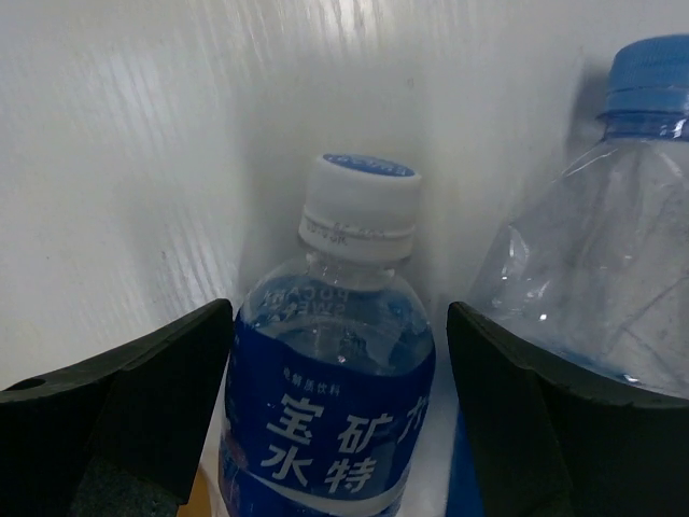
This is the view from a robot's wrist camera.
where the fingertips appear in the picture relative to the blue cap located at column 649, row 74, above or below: Below.
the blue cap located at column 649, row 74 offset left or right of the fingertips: 8.1 centimeters right.
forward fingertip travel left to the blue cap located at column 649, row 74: 2.2 centimeters.
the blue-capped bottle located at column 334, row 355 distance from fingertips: 4.7 centimeters.
